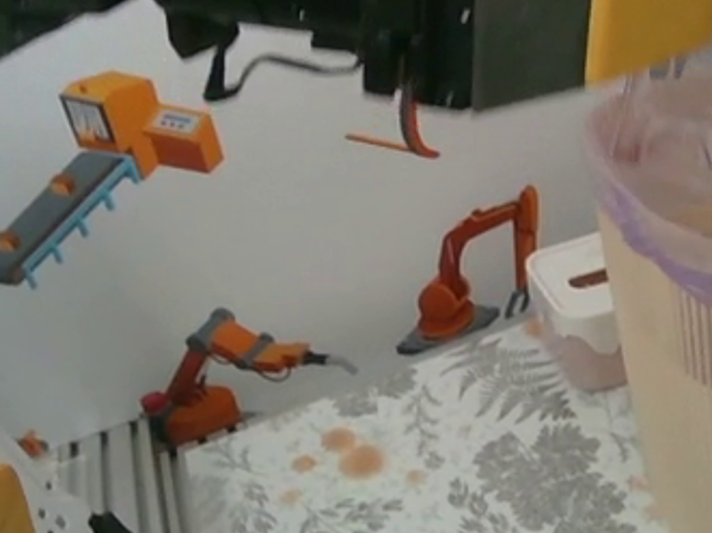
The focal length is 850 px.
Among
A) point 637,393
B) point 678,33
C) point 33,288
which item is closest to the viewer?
point 678,33

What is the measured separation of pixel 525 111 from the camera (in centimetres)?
86.3

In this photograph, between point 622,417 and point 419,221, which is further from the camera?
point 419,221

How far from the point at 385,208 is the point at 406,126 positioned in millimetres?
89

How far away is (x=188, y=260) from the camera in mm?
828

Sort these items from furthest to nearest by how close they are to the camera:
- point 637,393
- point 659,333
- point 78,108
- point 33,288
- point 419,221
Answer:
point 419,221
point 33,288
point 78,108
point 637,393
point 659,333

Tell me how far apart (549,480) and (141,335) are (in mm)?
410

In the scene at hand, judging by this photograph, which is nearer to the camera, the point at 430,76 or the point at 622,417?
the point at 430,76

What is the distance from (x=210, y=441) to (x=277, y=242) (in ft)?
0.66

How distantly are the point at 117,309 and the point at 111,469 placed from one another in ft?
0.49

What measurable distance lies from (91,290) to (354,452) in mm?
287

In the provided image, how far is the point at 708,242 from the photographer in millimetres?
403

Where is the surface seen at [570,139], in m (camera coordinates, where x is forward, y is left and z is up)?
(0.894, -0.231, 0.137)

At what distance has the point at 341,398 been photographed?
0.85 m

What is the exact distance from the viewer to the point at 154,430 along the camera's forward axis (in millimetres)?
887

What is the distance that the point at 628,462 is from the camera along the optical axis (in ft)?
2.27

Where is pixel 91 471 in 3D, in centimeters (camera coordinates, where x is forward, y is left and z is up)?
(83.7, 24.9, -19.2)

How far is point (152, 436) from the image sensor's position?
86.7 cm

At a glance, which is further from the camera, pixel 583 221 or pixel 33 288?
pixel 583 221

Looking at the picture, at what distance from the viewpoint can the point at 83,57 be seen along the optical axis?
717 mm

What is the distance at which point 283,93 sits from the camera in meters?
0.78

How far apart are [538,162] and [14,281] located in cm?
52.9

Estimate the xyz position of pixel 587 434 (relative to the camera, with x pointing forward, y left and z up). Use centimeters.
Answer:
(72.9, -19.9, -14.3)
